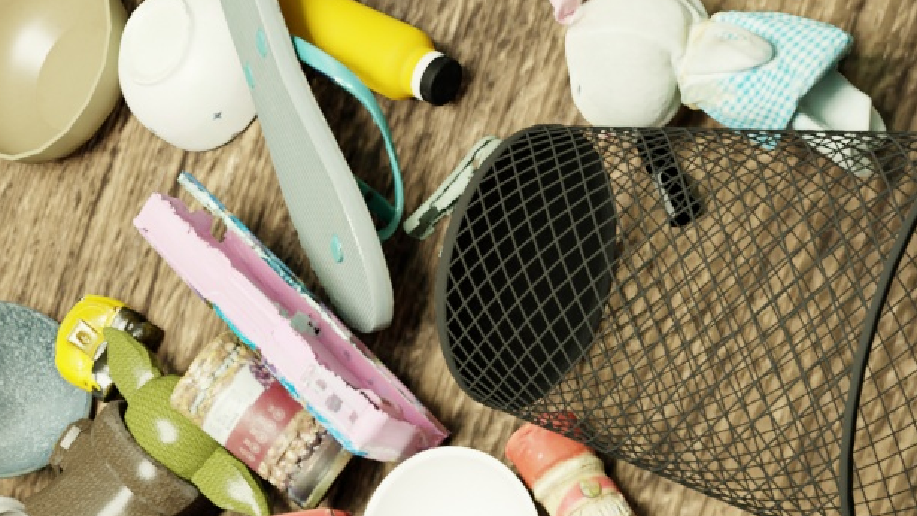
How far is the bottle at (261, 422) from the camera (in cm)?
79.7
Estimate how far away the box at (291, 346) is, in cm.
80.5
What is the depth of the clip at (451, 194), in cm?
78.6
